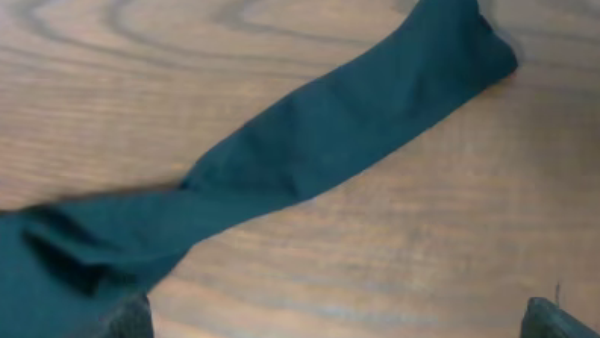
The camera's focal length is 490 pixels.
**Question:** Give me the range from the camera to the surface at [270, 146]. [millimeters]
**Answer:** 325 millimeters

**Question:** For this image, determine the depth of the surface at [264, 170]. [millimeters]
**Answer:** 324 millimeters

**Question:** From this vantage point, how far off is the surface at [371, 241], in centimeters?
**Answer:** 29.1 centimeters

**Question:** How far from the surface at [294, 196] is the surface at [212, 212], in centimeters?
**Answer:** 5.7 centimeters

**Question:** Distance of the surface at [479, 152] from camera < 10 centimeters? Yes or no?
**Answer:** No

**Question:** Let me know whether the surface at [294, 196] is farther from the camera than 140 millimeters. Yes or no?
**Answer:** Yes

